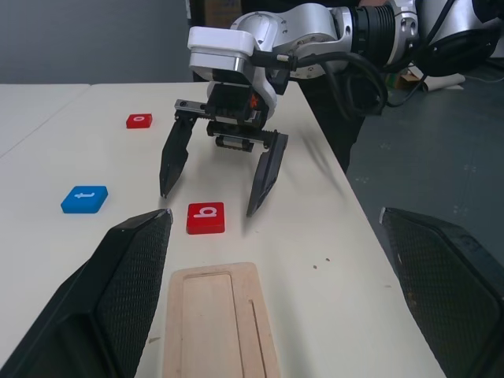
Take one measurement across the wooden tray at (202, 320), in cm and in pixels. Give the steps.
Real size ≈ 6.8 cm
Edges: (167, 320), (267, 320)
Size in the image = 267 - 167 = 100 px
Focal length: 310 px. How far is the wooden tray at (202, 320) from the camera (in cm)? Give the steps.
Depth = focal length * real size / size in the image = 310 * 6.8 / 100 = 21.1 cm
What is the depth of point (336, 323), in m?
0.209
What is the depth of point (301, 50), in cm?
30.3
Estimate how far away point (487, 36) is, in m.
0.286
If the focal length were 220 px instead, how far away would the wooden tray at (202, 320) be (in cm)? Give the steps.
Depth = focal length * real size / size in the image = 220 * 6.8 / 100 = 15.0 cm
